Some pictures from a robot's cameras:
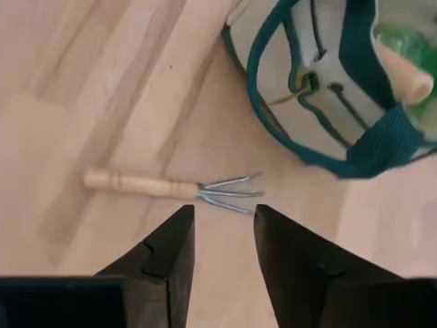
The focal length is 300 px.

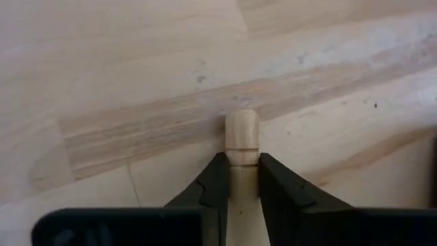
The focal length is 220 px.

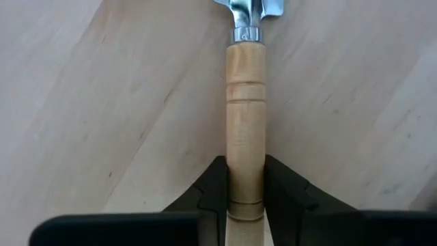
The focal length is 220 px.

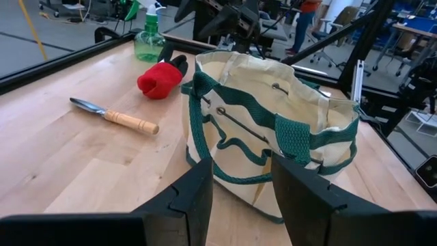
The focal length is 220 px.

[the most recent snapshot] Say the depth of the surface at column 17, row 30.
270.0 cm from the camera.

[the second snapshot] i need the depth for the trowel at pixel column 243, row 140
Close to 10.2 cm.

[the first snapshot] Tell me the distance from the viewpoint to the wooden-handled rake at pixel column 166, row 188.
Roughly 24.3 cm from the viewpoint.

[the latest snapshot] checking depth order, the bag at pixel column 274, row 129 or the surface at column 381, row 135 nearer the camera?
The bag at pixel column 274, row 129, I think.

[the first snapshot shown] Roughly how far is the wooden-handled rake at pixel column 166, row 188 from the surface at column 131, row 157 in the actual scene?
Somewhere around 4.0 cm.

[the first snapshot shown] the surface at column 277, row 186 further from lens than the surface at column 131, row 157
yep

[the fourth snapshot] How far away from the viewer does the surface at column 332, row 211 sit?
5.7 cm.

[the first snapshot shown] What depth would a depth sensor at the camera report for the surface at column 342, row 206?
Roughly 31.9 cm.

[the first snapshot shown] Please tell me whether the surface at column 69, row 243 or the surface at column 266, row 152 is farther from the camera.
The surface at column 266, row 152 lies farther out.

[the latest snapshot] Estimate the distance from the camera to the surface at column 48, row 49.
Its depth is about 248.2 cm.

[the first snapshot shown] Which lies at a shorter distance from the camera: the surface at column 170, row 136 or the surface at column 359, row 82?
The surface at column 359, row 82 sits closer.

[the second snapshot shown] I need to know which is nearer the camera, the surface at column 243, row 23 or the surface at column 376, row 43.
I'd say the surface at column 243, row 23.

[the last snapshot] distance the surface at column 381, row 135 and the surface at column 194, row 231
They're about 58.3 cm apart.

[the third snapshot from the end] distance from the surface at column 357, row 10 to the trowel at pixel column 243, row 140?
About 13.7 cm.

